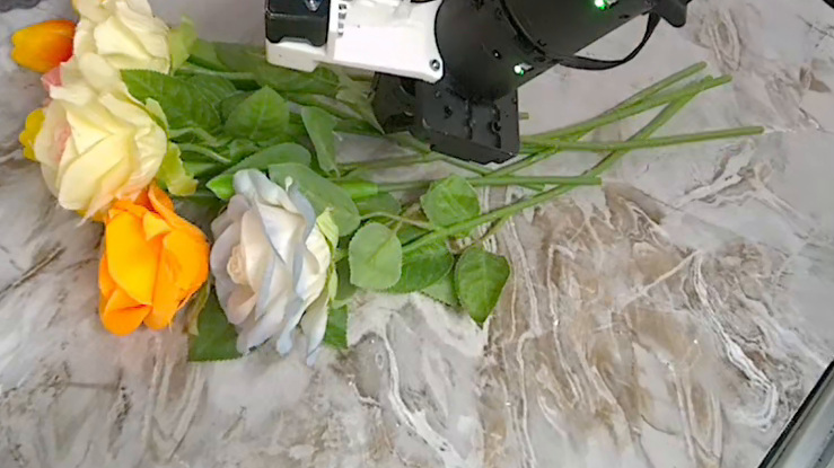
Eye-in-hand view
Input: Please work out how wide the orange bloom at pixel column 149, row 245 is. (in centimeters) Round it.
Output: 5 centimeters
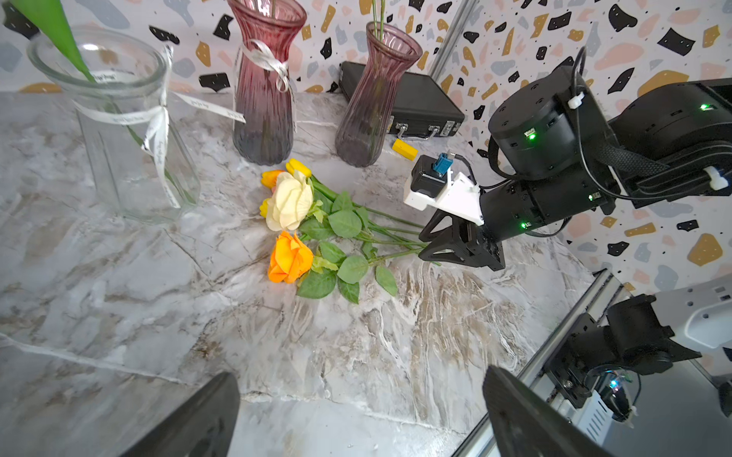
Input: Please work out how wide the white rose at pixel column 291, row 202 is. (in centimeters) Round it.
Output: 5 centimeters
